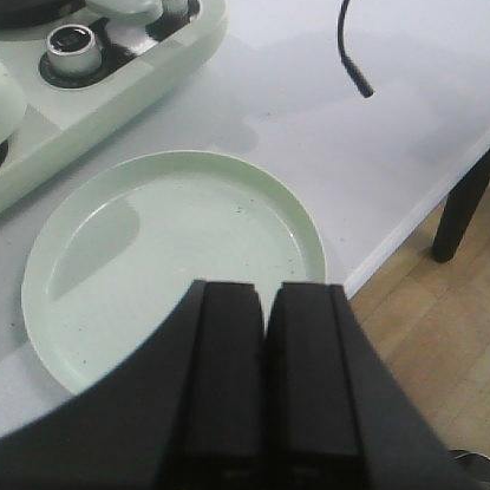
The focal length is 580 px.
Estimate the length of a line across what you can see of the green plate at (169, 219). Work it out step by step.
True size ≈ 18.2 cm
Edges: (23, 308), (297, 199)
Apparent size = √((297 − 23)² + (308 − 199)²) = 295 px
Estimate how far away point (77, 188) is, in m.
0.387
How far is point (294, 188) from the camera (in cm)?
42.5
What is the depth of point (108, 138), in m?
0.444
